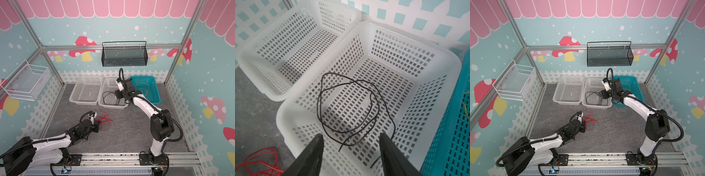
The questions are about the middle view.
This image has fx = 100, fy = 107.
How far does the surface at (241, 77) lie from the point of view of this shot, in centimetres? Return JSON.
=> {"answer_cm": 40.2}
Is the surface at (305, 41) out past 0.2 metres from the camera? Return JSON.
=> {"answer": true}
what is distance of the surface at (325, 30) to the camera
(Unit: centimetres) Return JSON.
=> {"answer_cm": 44.9}
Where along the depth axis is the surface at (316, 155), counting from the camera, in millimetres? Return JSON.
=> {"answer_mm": 70}
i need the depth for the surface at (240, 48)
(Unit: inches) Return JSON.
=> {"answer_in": 18.3}
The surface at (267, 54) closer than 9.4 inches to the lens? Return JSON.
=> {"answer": false}
